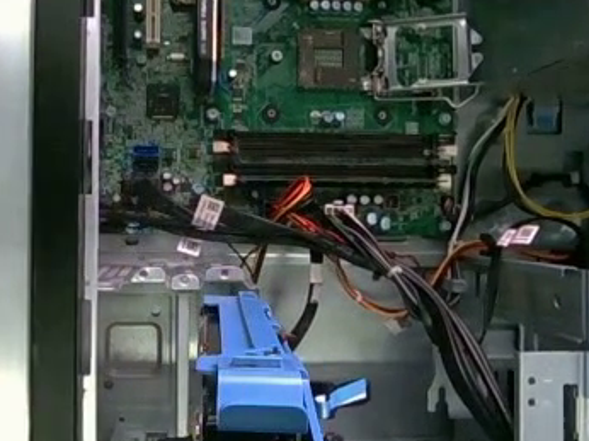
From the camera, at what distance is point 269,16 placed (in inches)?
17.50

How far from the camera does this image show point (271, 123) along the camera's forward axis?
17.48 inches

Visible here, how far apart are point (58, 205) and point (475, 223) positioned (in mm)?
305

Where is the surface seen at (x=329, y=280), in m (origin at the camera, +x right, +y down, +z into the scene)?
(0.023, 0.041, 0.471)

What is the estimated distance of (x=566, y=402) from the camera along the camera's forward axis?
32.8 centimetres

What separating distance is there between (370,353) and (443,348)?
109 mm

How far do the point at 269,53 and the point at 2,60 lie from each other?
6.98 inches

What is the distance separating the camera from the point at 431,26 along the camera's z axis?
17.80 inches

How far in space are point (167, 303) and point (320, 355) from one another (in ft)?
0.364

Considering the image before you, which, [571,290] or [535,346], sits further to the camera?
[535,346]

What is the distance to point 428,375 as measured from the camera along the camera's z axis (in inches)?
19.10

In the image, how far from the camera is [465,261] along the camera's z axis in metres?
0.446

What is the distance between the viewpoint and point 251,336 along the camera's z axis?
0.538 feet

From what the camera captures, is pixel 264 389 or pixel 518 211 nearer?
pixel 264 389

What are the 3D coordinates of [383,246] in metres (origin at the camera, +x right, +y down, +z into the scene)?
(0.059, 0.017, 0.466)

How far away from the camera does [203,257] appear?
1.308 ft

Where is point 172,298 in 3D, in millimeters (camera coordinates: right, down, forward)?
(-81, 52, 443)

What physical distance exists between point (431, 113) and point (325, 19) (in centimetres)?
9.5

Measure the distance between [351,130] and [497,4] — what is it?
0.382 ft

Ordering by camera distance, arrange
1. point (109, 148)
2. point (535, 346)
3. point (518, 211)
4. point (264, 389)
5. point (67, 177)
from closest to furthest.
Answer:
point (264, 389) < point (67, 177) < point (535, 346) < point (109, 148) < point (518, 211)

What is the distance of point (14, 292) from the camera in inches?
16.77

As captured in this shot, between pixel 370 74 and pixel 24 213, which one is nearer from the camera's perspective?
pixel 24 213

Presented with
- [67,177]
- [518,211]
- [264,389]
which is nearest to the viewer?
[264,389]
